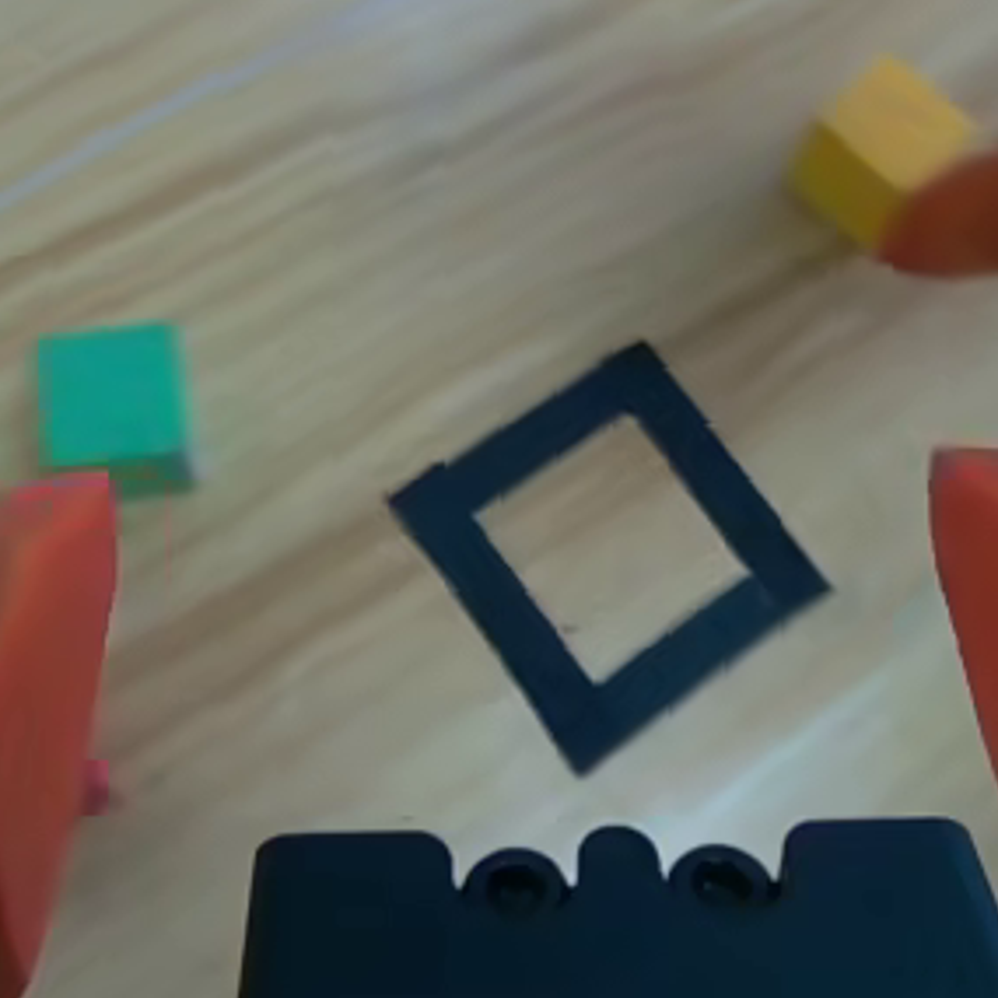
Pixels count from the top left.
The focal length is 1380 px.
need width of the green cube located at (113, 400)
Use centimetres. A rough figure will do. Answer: 4 cm
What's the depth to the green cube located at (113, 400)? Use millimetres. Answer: 387 mm
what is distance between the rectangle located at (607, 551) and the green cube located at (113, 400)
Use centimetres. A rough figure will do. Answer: 16 cm
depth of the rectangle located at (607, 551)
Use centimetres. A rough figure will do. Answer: 43 cm
